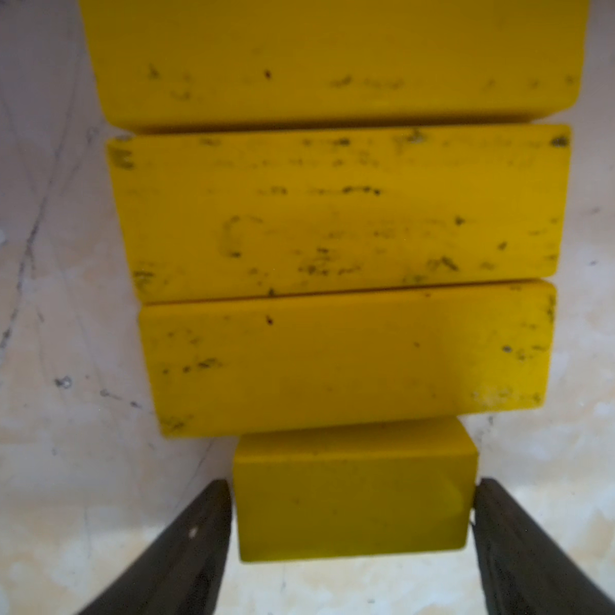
Sorting the smallest yellow block near (357, 490) and the yellow bar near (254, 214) by pixel x in ascending order, which comes first, the yellow bar or the smallest yellow block near (357, 490)? The yellow bar.
If the photo were rotated 90 degrees clockwise, which would be further left: the small yellow block near (279, 364) or the yellow bar? The small yellow block.
To carry something from the yellow bar over to the smallest yellow block near (357, 490), which direction in the camera image does the arm travel, left or right? Right.
